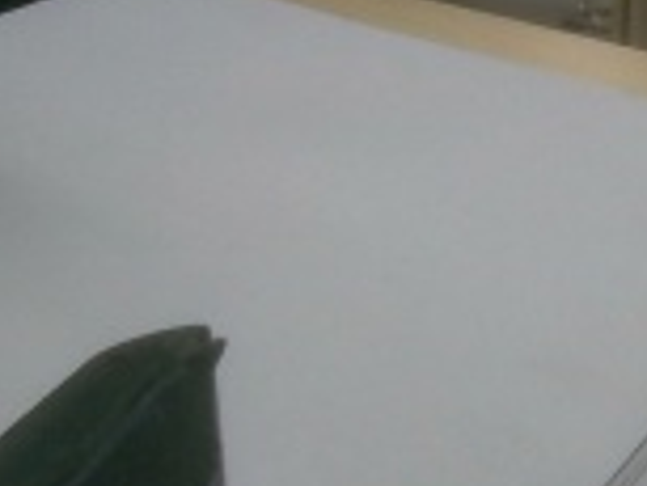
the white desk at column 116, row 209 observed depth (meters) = 0.415
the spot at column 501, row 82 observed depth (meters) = 0.474
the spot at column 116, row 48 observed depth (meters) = 0.571
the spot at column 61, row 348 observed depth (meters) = 0.336
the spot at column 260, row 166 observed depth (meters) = 0.430
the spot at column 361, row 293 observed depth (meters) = 0.337
